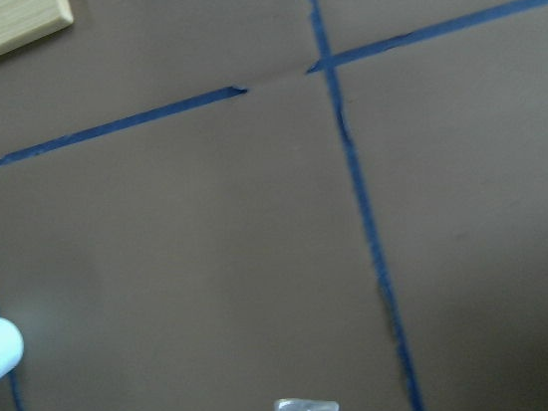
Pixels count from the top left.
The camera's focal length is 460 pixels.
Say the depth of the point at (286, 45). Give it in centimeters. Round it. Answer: roughly 40cm
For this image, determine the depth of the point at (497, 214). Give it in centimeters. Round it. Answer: roughly 38cm
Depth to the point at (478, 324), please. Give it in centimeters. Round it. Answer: roughly 38cm
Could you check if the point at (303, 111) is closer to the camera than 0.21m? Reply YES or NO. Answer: NO
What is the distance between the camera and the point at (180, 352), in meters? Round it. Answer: roughly 0.44m
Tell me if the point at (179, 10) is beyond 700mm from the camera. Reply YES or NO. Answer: NO
